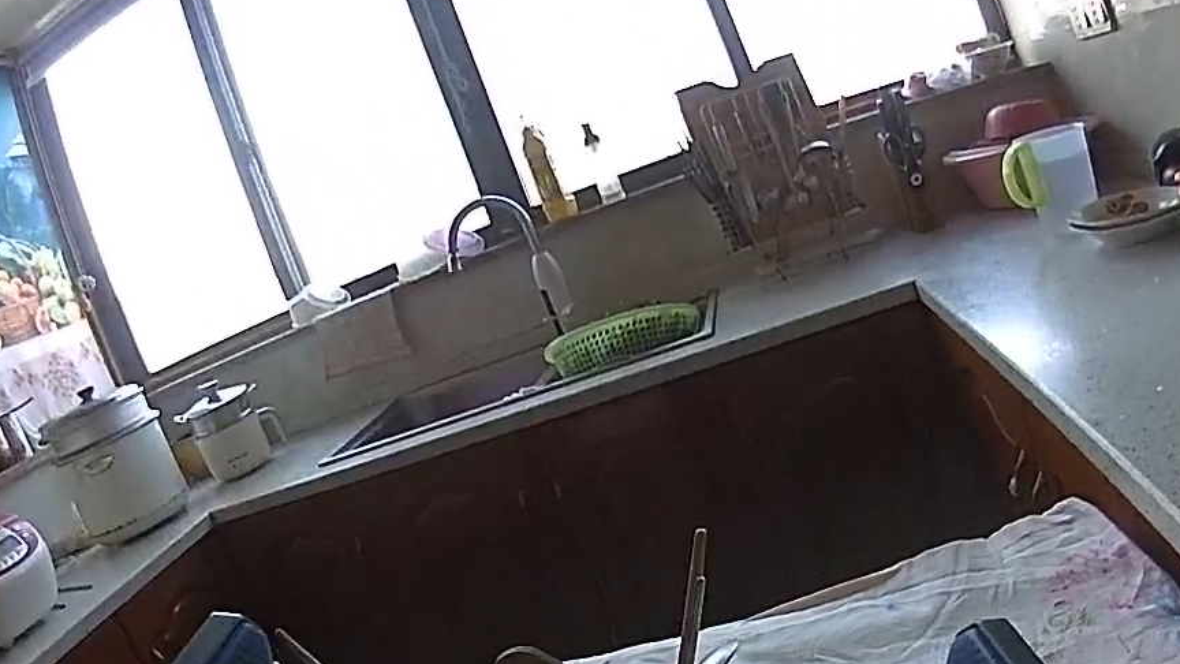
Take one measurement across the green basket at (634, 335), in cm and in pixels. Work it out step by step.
True span ≈ 29.4 cm
Edge pixels: (550, 363), (699, 311)
Span in the image = √((699 − 550)² + (363 − 311)²) = 158 px
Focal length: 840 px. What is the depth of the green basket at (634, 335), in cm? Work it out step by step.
Distance from the camera = focal length × true span ÷ span in the image = 840 × 29.4 ÷ 158 = 156.3 cm
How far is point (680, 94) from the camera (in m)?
1.79
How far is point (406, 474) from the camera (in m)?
1.55
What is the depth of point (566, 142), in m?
2.05
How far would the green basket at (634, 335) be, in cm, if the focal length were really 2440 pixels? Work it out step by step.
Distance from the camera = focal length × true span ÷ span in the image = 2440 × 29.4 ÷ 158 = 454.0 cm
